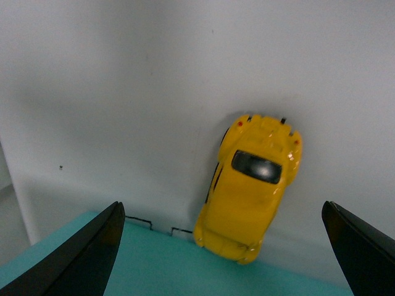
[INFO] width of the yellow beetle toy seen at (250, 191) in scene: 0.037 m
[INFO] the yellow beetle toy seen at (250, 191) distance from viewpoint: 0.123 m
